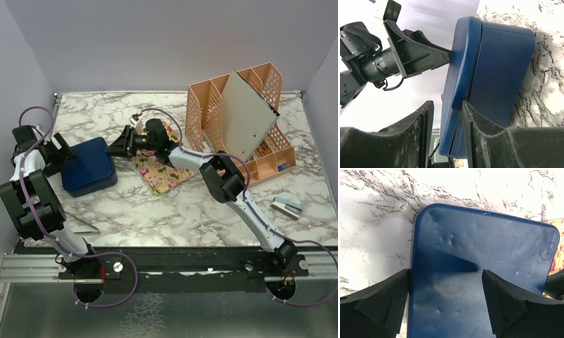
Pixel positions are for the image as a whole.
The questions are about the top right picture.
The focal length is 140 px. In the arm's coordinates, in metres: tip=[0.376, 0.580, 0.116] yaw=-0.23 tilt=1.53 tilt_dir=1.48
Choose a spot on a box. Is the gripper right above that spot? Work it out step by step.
Box: at (497, 77)
Going straight down, the gripper lands at: (480, 105)
Gap right in the image: about 0.033 m
Gap up in the image: about 0.019 m
Image right, in the arm's axes = (cos(yaw), sin(yaw)) = (cos(-0.23), sin(-0.23)) = (0.974, -0.228)
Image up, in the arm's axes = (-sin(yaw), cos(yaw)) = (0.228, 0.974)
Move = gap right * image right + gap up * image up = 0.033 * (0.974, -0.228) + 0.019 * (0.228, 0.974) = (0.036, 0.011) m
New position = tip + move = (0.376, 0.580) + (0.036, 0.011) = (0.412, 0.591) m
Length of the move = sqrt(0.036^2 + 0.011^2) = 0.038 m
Lined up (within 0.02 m)? 0.038 >= 0.02, so no
